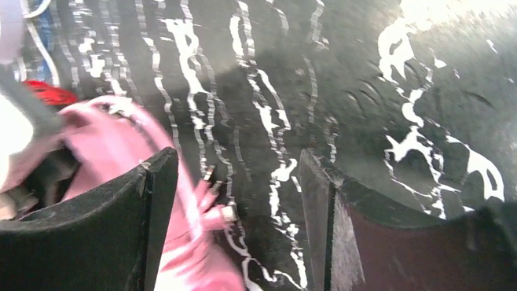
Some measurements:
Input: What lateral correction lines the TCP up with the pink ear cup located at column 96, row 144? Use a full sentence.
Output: The side-to-side move that centers the gripper on the pink ear cup located at column 96, row 144 is 3.7 in left.
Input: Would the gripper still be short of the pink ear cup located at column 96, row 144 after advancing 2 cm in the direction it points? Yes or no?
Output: yes
